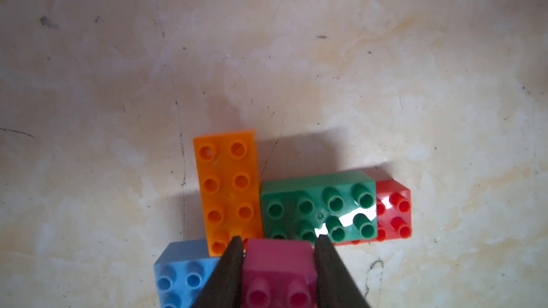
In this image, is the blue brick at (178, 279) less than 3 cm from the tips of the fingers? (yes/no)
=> no
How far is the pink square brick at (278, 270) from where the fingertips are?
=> 21 mm
